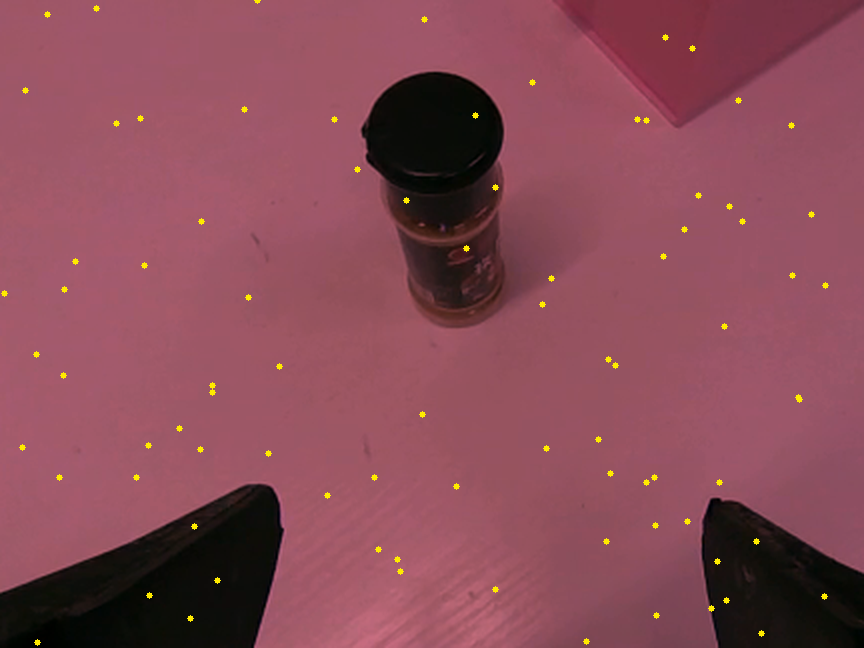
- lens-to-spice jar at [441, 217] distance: 24.1 centimetres
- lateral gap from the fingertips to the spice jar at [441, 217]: left: 1.9 centimetres
